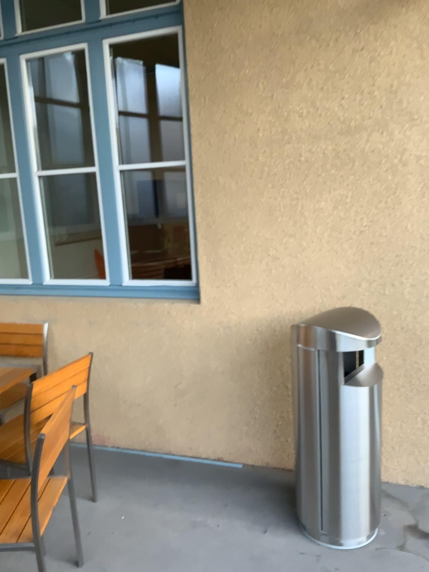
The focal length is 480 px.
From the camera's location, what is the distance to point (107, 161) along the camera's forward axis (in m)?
3.02

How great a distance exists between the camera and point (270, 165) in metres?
2.55

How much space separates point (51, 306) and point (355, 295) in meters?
1.95

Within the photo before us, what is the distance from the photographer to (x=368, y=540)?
2.23 metres

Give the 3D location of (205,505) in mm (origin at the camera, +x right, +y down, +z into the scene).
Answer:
(-42, 1193, 2539)

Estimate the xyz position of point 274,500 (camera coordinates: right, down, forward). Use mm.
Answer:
(326, 1176, 2553)

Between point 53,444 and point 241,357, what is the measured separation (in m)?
1.27

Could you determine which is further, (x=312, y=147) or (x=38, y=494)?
(x=312, y=147)

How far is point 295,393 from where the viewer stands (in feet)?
7.59

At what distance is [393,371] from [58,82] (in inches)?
153

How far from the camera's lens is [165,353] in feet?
9.73

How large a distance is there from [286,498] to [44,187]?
353 cm

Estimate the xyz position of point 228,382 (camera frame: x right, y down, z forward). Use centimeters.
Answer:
(9, 61, 286)

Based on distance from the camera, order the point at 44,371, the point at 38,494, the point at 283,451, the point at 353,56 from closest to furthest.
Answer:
the point at 38,494 → the point at 353,56 → the point at 283,451 → the point at 44,371

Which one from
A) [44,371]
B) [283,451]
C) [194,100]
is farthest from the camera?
[44,371]

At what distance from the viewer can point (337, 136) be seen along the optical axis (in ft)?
7.93

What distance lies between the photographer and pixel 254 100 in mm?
2516

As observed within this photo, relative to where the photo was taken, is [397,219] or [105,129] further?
[105,129]

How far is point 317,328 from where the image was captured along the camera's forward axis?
81.1 inches

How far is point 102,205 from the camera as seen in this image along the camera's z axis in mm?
3078

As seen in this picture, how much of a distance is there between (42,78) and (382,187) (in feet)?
11.4

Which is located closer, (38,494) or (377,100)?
(38,494)

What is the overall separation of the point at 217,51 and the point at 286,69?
1.28ft
